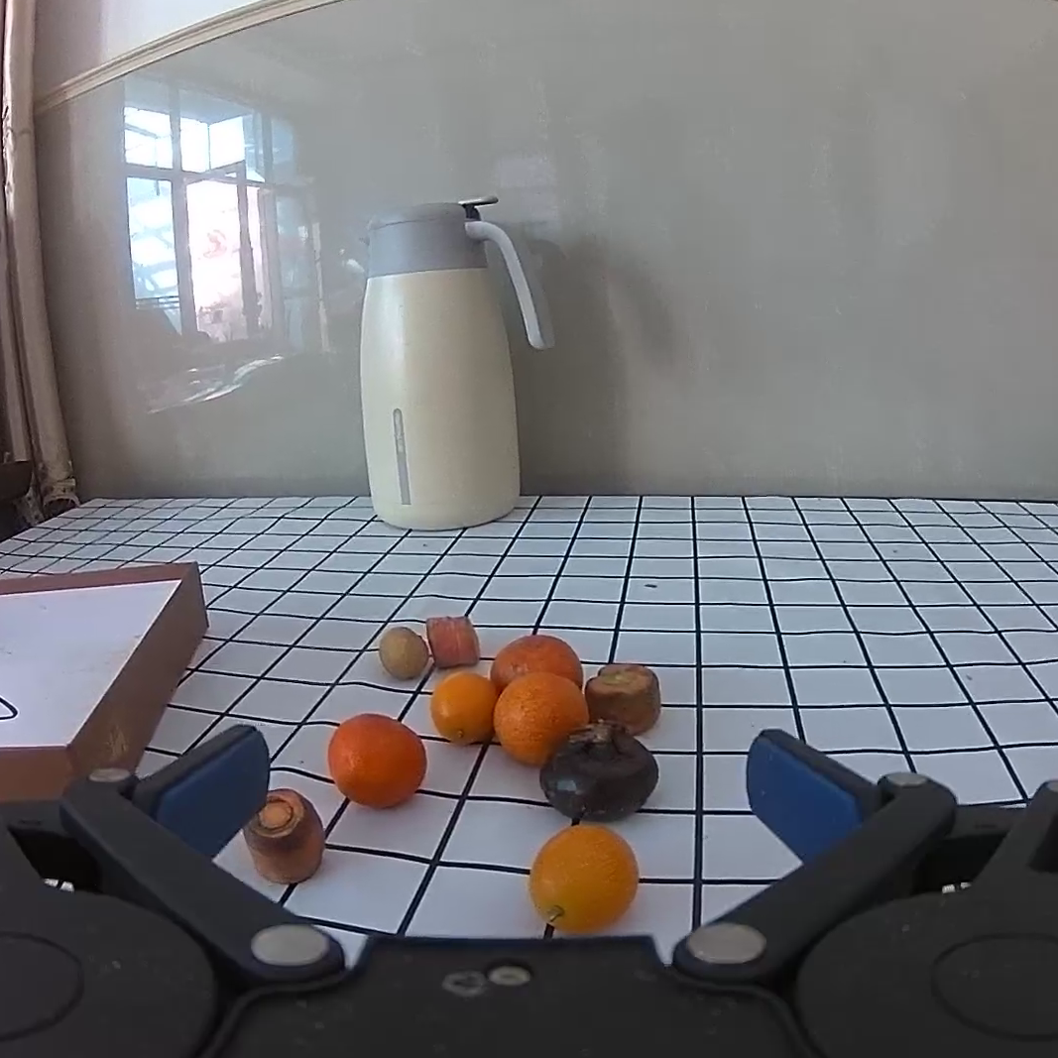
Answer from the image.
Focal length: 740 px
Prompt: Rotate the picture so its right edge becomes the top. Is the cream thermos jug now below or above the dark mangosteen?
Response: Below

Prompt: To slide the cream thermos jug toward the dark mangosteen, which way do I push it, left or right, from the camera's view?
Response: Right

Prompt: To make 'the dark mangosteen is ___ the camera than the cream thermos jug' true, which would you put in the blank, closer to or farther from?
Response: Closer to

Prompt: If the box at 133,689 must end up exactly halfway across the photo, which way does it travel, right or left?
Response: Right

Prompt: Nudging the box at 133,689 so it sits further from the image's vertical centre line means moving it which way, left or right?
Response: Left

